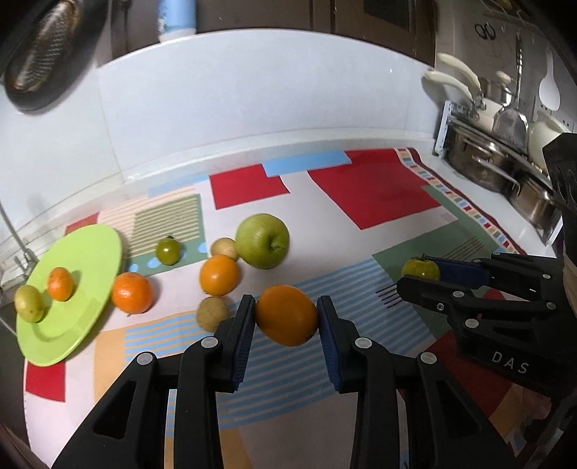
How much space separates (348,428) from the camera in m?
0.104

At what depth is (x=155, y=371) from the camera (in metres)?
0.061

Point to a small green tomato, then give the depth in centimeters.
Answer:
[168,250], 19.9 centimeters

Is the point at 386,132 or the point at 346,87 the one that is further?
the point at 386,132

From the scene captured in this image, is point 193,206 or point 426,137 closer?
point 193,206

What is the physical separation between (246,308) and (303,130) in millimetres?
342

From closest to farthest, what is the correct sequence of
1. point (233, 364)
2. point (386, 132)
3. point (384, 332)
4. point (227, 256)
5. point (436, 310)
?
point (233, 364) → point (436, 310) → point (384, 332) → point (227, 256) → point (386, 132)

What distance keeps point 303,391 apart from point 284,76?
0.391 m

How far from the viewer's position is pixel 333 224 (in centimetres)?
25.3

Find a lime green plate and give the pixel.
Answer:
(90, 253)

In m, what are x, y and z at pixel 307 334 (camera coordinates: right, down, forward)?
(0.011, 0.044, 0.103)

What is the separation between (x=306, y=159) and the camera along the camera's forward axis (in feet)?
1.165

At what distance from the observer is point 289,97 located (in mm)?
301

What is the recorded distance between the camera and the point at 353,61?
0.278m

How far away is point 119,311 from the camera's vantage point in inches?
6.47

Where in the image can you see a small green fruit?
(29,302)

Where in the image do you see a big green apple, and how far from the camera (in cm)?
[262, 245], 18.0 cm

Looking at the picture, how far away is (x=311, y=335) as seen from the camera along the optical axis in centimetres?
10.5

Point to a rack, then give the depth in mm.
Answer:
(443,128), 399 mm

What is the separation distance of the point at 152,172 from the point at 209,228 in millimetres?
161

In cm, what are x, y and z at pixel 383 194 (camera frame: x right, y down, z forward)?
(14.4, -7.4, 29.9)

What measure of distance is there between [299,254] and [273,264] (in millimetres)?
35
